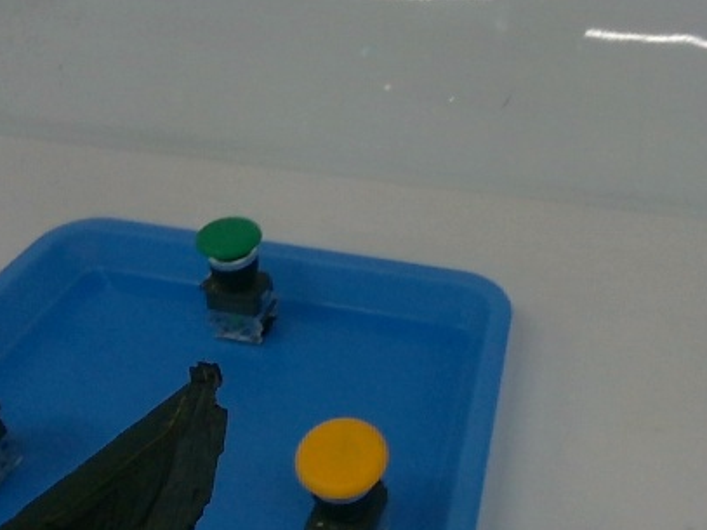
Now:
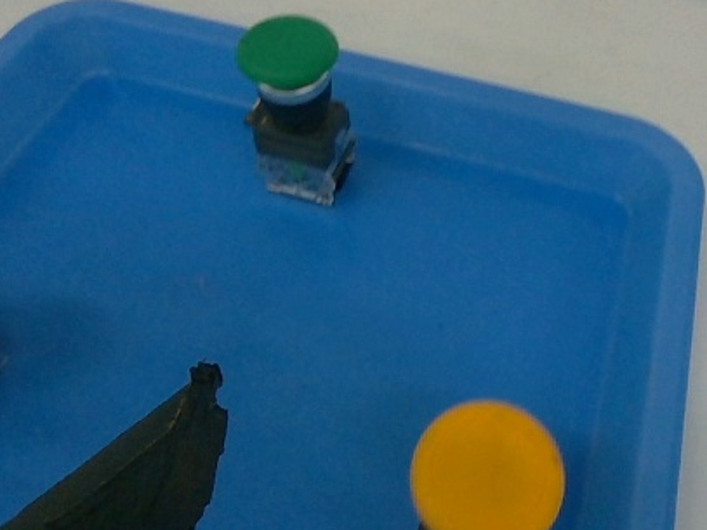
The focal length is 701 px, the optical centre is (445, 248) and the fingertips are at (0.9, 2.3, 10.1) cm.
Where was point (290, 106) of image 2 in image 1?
[230, 272]
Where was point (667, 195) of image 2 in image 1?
[487, 318]
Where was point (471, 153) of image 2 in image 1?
[360, 305]
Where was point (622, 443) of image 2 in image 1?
[450, 471]
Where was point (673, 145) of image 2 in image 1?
[492, 286]
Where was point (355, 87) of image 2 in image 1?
[279, 266]
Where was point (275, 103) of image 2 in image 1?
[220, 270]
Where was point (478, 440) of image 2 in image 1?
[335, 436]
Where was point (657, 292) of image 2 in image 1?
[475, 376]
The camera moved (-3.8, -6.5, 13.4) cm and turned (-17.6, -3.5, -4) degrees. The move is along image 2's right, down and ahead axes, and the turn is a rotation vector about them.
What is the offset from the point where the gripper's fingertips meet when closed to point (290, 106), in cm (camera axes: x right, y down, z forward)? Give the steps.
Same point in image 1: (230, 272)
Lens distortion: small
Without the rotation = (230, 272) rotated by (17.6, 3.5, 4) degrees = (275, 39)
Shift in y = 39 - 106 = -67 px
Pixels from centre = 39 - 248 = -209 px
Depth = (focal length * move down - pixels from centre * move ahead) / shift = (701 * (-6.5) - (-209) * 13.4) / (-67) = (-4556.5 - (-2800.6)) / (-67) = -1755.9 / (-67) = 26.2 cm
Right of the camera = (x - centre x) * depth / focal length = (290 - 445) * 26.2 / 701 = -5.8 cm
Down from the camera = (y - centre y) * depth / focal length = (106 - 248) * 26.2 / 701 = -5.3 cm
Offset = (right, down, depth) - fingertips = (-5.8, -5.3, 26.2) - (0.9, 2.3, 10.1) = (-6.7, -7.6, 16.1) cm
Between the fingers? no
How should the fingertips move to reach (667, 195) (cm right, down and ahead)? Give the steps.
Same point in image 1: (487, 318)
Lens distortion: small
Without the rotation = (487, 318) rotated by (17.6, 3.5, 4) degrees = (534, 105)
Shift in x = 534 - 667 = -133 px
Pixels from centre = 534 - 445 = 89 px
Depth = (focal length * move right - pixels from centre * move ahead) / shift = (701 * (-3.8) - 89 * 13.4) / (-133) = (-2663.8 - 1192.6) / (-133) = -3856.4 / (-133) = 29.0 cm
Right of the camera = (x - centre x) * depth / focal length = (667 - 445) * 29.0 / 701 = 9.2 cm
Down from the camera = (y - centre y) * depth / focal length = (195 - 248) * 29.0 / 701 = -2.2 cm
Offset = (right, down, depth) - fingertips = (9.2, -2.2, 29.0) - (0.9, 2.3, 10.1) = (8.3, -4.5, 18.9) cm
Between the fingers? no
